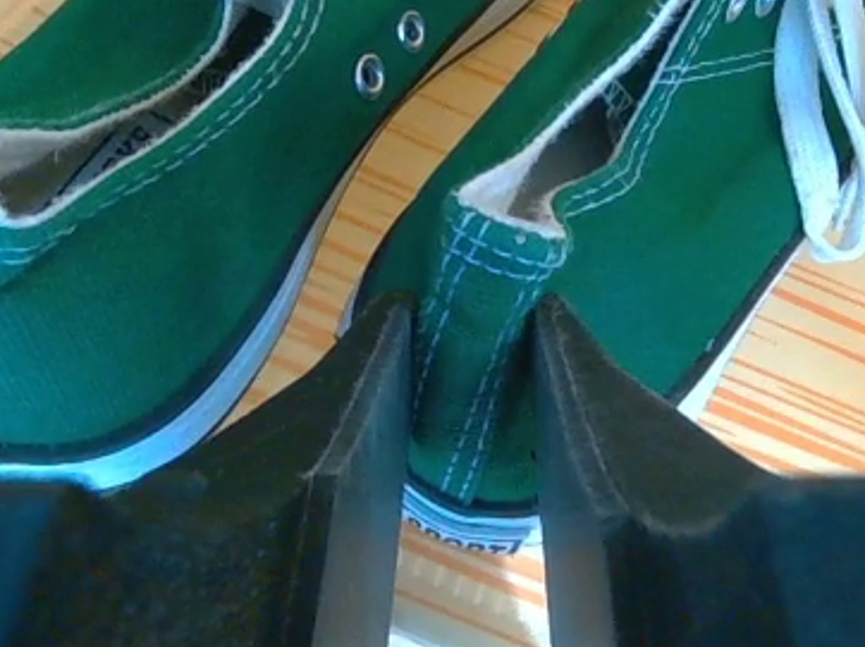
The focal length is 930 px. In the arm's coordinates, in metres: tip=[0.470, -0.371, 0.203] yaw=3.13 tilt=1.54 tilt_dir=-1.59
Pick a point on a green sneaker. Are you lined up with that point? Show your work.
Green sneaker: at (82, 256)
Going straight down, the gripper lands at: (470, 315)
Offset right in the picture: about -0.055 m
Offset up in the picture: about -0.015 m (measured parallel to the ground, though from here the point appears above the landing spot)
Picture right, in the arm's axes = (cos(yaw), sin(yaw)) = (cos(3.13), sin(3.13)) = (-1.000, 0.012)
Picture up, in the arm's axes = (-sin(yaw), cos(yaw)) = (-0.012, -1.000)
Move = offset right * picture right + offset up * picture up = -0.055 * (-1.000, 0.012) + (-0.015) * (-0.012, -1.000) = (0.055, 0.014) m
Target = tip + move = (0.470, -0.371) + (0.055, 0.014) = (0.525, -0.357) m
Distance to move = sqrt(0.055^2 + 0.014^2) = 0.057 m
Lined up (within 0.02 m)? 0.057 >= 0.02, so no
